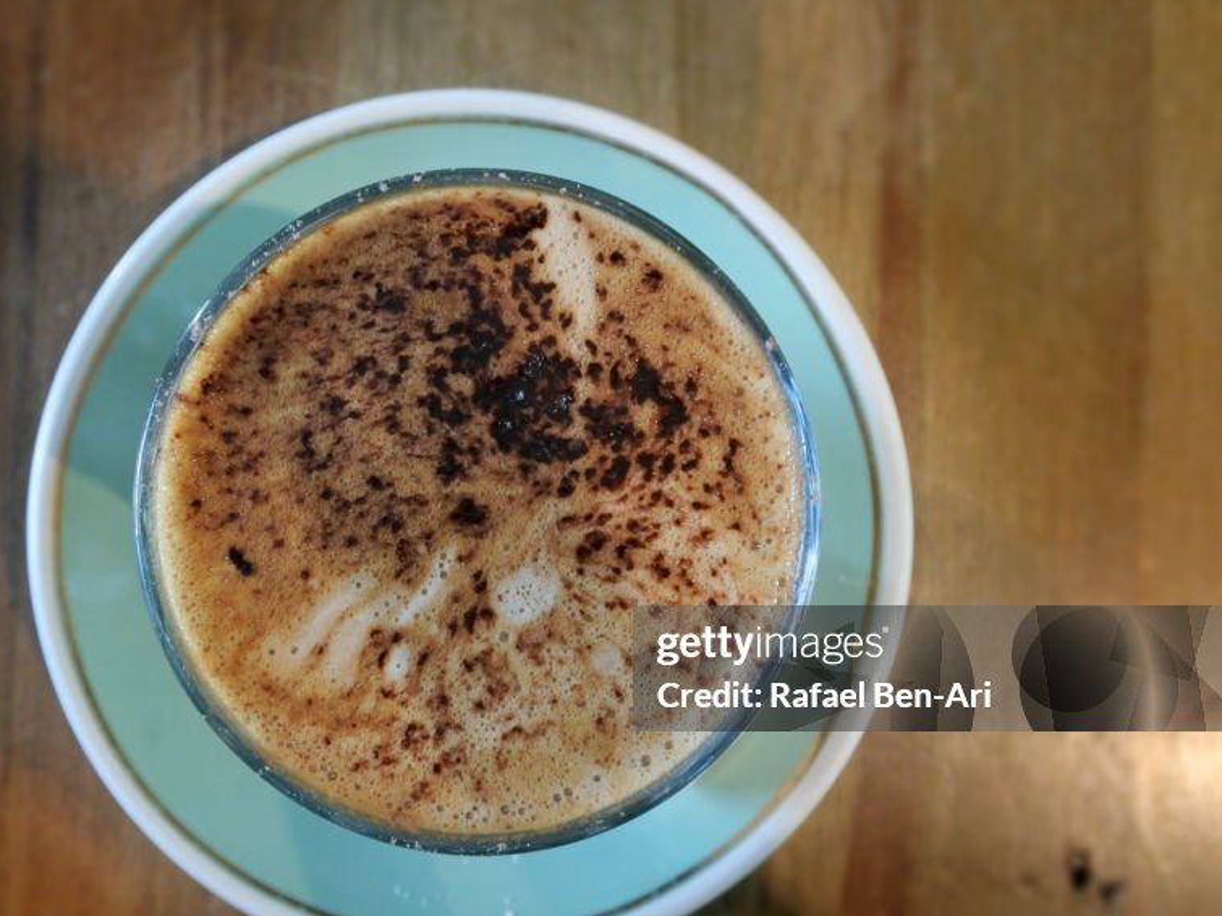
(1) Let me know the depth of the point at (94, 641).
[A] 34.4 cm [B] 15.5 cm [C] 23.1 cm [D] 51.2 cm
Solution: C
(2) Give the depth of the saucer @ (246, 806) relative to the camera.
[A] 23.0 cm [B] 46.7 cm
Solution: A
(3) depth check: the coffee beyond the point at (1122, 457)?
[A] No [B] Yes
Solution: A
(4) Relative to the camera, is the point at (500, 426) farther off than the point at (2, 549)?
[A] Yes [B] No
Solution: B
